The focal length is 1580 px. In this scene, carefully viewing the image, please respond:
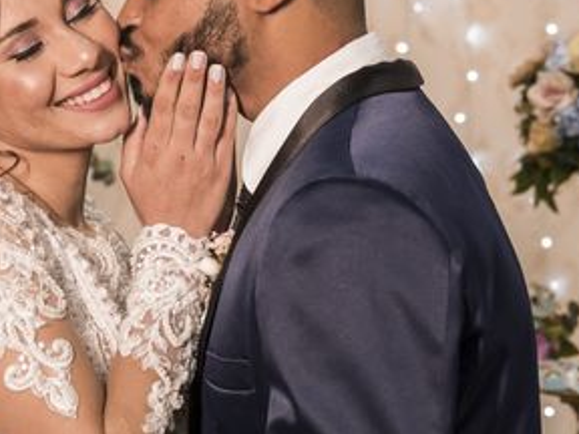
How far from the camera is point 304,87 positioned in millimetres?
1718

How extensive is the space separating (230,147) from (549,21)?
3.09 meters

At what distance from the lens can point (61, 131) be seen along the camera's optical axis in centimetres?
200

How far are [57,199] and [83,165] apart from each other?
0.06 meters

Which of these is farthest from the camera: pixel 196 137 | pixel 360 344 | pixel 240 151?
pixel 240 151

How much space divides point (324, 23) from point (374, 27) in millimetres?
3023

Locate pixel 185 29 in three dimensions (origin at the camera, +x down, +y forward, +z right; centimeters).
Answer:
(-21, 175, -11)

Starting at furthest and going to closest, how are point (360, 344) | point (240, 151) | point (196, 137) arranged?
point (240, 151) > point (196, 137) > point (360, 344)

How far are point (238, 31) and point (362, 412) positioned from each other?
0.50m

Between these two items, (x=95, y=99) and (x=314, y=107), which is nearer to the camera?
(x=314, y=107)

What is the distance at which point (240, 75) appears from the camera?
1768mm

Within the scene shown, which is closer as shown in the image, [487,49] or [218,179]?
[218,179]

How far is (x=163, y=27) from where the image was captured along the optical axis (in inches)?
69.4

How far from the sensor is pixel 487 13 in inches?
187

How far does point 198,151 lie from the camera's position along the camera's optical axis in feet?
6.00

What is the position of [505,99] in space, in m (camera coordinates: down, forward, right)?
(-0.35, 4.75, 0.65)

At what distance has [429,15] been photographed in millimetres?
4744

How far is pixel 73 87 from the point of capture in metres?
1.98

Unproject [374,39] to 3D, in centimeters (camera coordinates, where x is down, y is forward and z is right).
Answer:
(-20, 178, 10)

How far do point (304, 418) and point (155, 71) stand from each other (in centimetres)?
55

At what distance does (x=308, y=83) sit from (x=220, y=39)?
112 mm

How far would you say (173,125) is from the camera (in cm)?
182

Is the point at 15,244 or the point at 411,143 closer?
the point at 411,143
